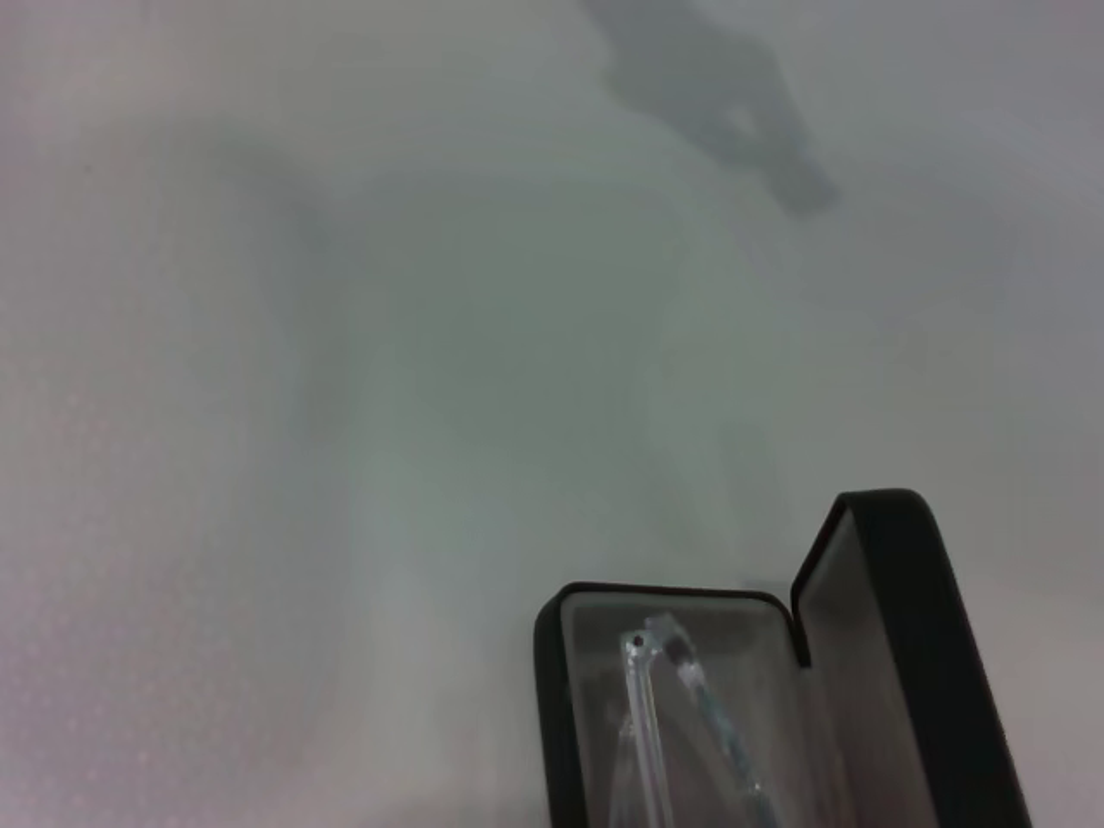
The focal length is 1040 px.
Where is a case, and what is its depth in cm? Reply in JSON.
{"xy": [853, 699], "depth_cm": 21.4}
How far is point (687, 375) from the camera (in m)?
0.293
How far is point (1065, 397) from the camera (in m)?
0.355
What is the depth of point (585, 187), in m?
0.314
